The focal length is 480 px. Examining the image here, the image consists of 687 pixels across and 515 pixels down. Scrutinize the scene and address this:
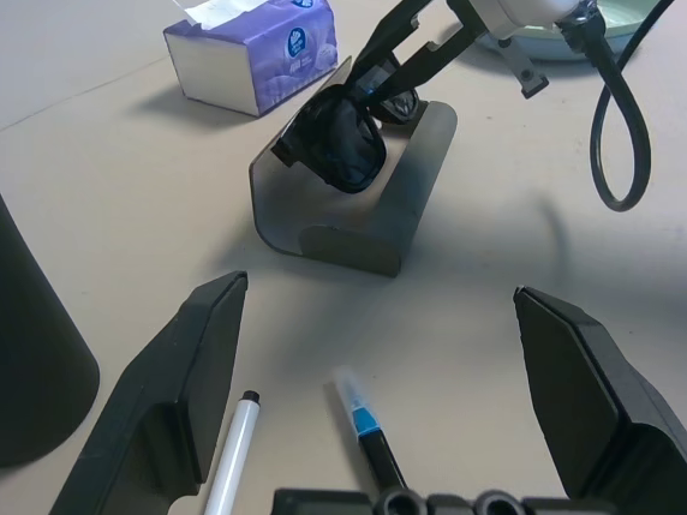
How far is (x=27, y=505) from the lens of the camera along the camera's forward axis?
18.8 cm

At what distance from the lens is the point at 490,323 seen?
0.792ft

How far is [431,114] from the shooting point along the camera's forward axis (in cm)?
34.2

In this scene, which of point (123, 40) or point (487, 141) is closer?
point (487, 141)

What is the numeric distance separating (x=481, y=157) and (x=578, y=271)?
0.402 feet

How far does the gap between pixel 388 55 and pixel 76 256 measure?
0.23 metres

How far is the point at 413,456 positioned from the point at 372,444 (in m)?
0.02

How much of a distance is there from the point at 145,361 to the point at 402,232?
19.4 cm

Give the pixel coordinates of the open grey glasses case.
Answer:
[401,208]

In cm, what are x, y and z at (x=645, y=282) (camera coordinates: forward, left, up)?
(25.6, -16.4, -1.4)

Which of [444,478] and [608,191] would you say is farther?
[608,191]

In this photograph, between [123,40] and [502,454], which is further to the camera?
[123,40]

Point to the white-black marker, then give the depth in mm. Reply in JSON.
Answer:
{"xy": [226, 486], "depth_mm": 185}

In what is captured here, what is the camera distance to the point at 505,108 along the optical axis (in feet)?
1.32

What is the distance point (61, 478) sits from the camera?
0.640 feet

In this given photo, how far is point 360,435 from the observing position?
194mm

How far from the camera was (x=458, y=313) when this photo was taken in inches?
9.72

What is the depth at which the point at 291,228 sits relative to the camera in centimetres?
28.9

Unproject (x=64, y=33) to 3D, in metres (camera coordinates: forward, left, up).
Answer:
(0.593, 0.349, 0.281)
